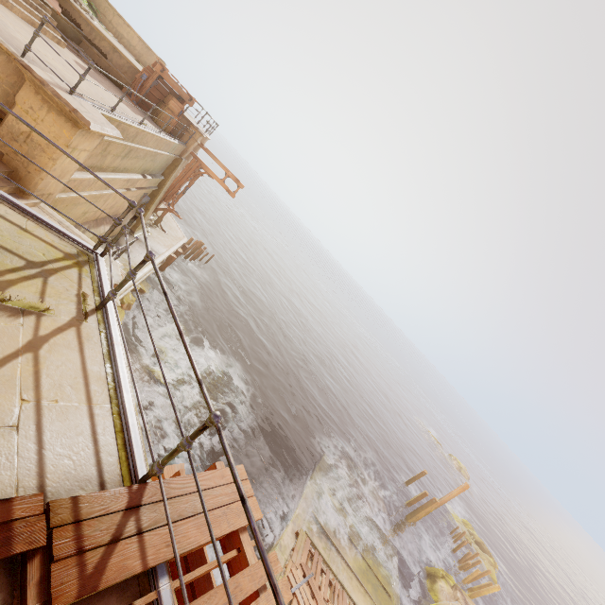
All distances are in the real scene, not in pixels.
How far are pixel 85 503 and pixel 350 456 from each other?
25671 millimetres

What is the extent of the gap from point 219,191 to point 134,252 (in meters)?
65.2

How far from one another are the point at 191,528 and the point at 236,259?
41010mm

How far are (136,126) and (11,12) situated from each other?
12.6 feet

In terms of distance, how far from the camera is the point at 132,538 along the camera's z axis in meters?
2.22

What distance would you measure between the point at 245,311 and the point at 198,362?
12.9 meters

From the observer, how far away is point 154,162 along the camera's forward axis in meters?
14.5

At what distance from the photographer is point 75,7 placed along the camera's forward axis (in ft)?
36.7

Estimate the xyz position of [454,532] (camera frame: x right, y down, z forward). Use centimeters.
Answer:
(1479, 2244, 2948)

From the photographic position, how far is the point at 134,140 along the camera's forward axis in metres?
11.0

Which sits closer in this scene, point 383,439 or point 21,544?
point 21,544

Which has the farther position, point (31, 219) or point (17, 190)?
point (17, 190)

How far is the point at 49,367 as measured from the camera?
109 inches

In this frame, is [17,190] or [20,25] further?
[20,25]

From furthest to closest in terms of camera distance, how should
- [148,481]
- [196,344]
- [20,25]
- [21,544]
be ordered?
[196,344] > [20,25] > [148,481] > [21,544]

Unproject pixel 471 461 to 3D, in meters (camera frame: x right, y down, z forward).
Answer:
(44.24, 41.76, 79.31)

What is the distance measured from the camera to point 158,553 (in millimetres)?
2279

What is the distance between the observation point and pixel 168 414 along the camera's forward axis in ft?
42.7

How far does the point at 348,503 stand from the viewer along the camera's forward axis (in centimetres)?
1848

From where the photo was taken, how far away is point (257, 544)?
1.95 meters

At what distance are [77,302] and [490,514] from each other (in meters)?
68.9

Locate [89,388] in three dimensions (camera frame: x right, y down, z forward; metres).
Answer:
(-2.06, 0.84, 2.92)

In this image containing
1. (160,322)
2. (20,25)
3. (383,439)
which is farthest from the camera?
(383,439)
